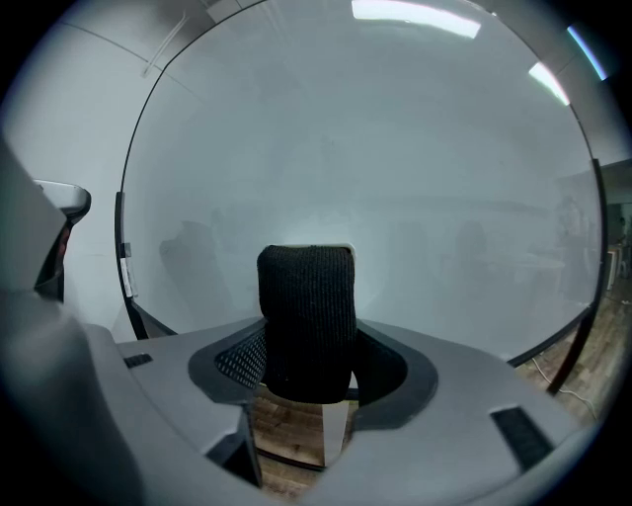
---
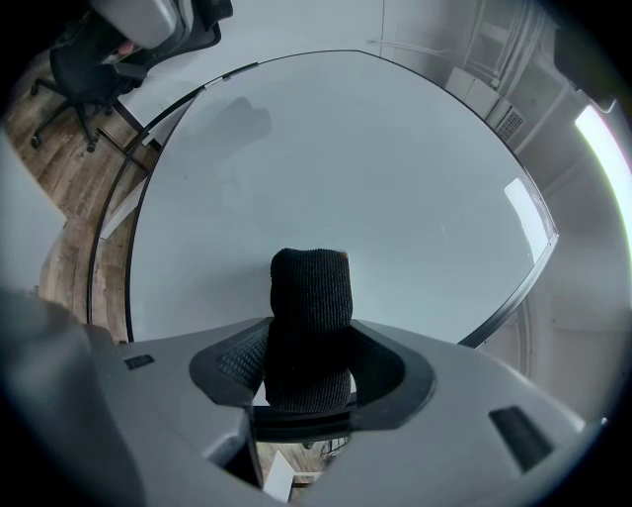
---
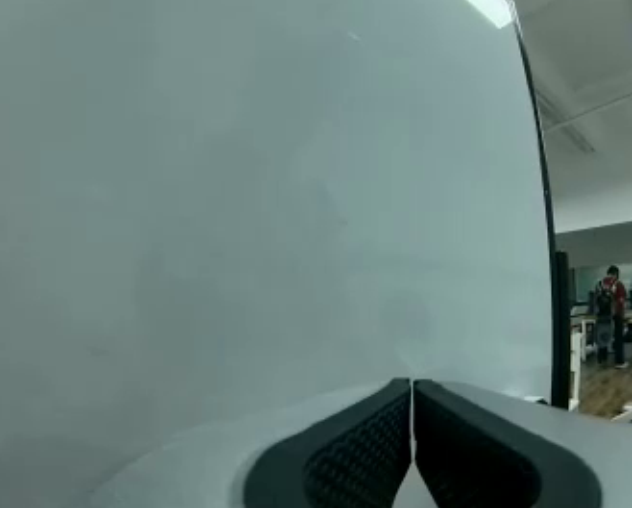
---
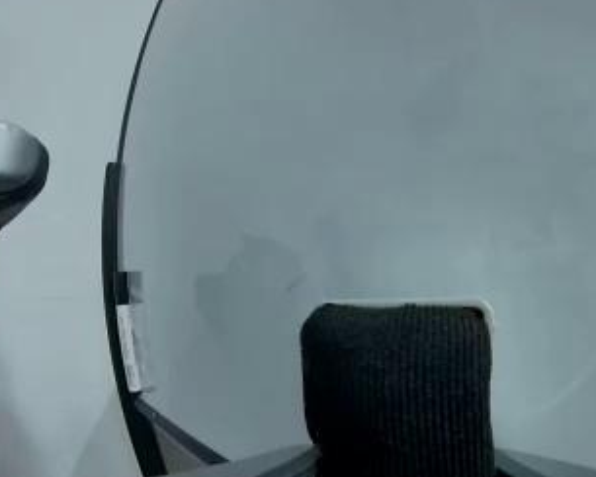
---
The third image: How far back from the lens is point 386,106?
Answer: 0.239 m
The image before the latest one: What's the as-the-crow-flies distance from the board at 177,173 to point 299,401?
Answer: 0.160 m
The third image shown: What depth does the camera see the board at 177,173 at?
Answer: 0.176 m
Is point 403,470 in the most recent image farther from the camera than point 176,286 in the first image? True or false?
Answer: false
